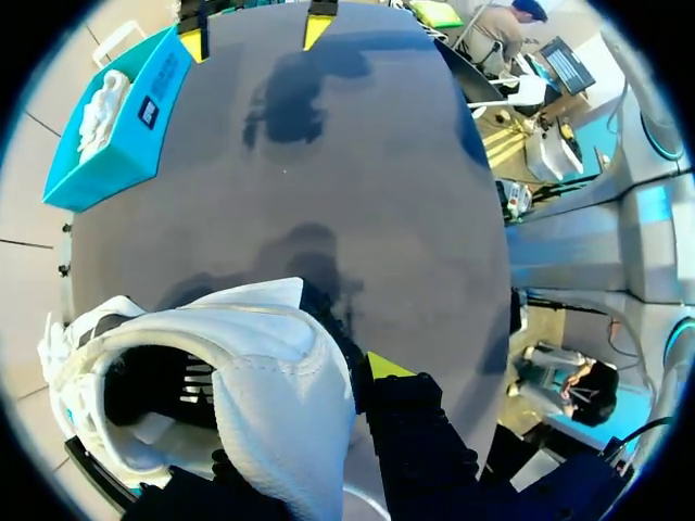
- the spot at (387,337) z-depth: 13.0 in.
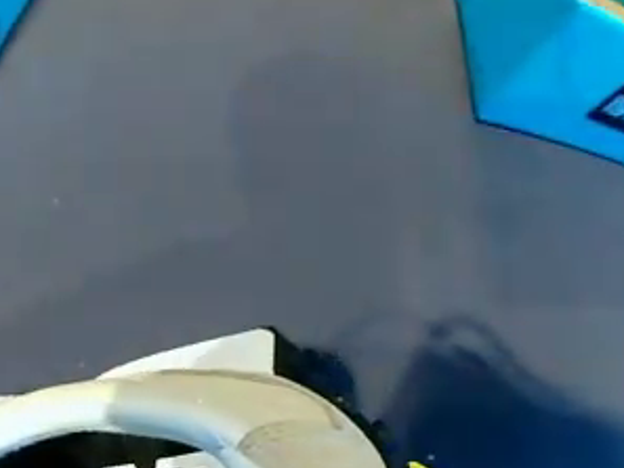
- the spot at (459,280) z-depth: 10.9 in.
